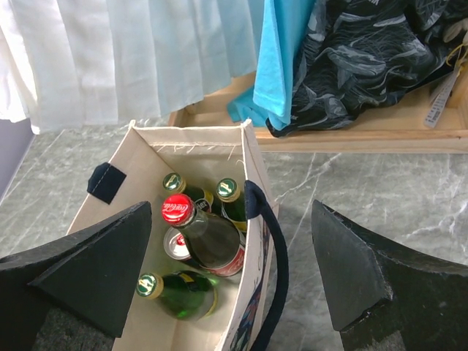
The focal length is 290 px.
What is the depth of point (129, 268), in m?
0.120
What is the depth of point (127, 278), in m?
0.118
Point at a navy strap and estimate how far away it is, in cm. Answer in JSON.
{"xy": [257, 206], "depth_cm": 25.6}
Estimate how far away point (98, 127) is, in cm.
71.5
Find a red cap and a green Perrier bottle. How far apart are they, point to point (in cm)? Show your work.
Red cap: pixel (178, 206), depth ≈ 23.8 cm
Green Perrier bottle: pixel (186, 294), depth ≈ 36.6 cm
Gap in the image plane ≈ 12.8 cm
Depth gap = 36.6 - 23.8 = 12.8 cm
Distance = sqrt(gap in the image plane^2 + depth gap^2) = sqrt(12.8^2 + 12.8^2) = 18.1 cm
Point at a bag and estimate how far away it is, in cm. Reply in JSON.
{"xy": [207, 155], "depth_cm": 34.3}
